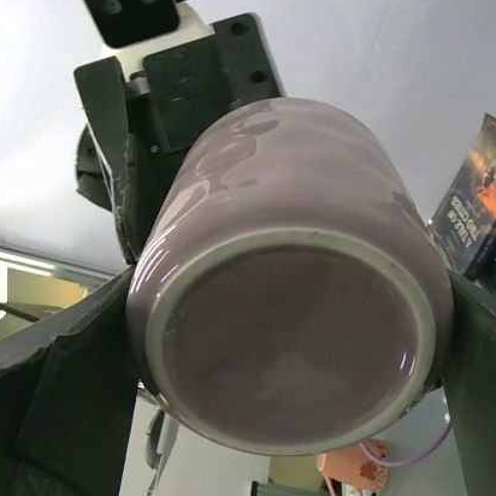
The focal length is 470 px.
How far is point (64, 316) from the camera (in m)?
0.10
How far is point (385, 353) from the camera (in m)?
0.12
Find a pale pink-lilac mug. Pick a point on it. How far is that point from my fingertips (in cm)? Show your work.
Where the fingertips would meet: at (294, 273), depth ≈ 14.9 cm
Pale pink-lilac mug: at (289, 328), depth ≈ 11.2 cm
Forward = object depth − fingertip depth = 11.2 − 14.9 = -3.7 cm
Right of the fingertips ≈ -0.1 cm
Down from the fingertips ≈ 0.8 cm
Straight-line distance = √(forward² + right² + down²) = √((-3.7)² + (-0.1)² + 0.8²) = 3.8 cm
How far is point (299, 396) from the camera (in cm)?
12.1
